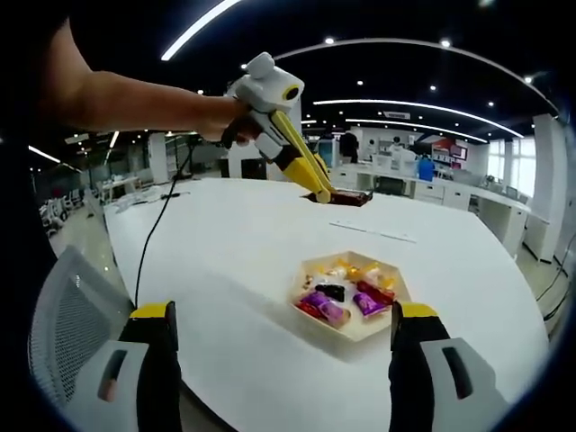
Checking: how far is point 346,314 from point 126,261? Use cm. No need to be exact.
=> about 55 cm
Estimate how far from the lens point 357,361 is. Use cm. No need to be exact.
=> about 18 cm
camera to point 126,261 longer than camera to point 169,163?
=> no
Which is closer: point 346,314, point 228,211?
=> point 346,314
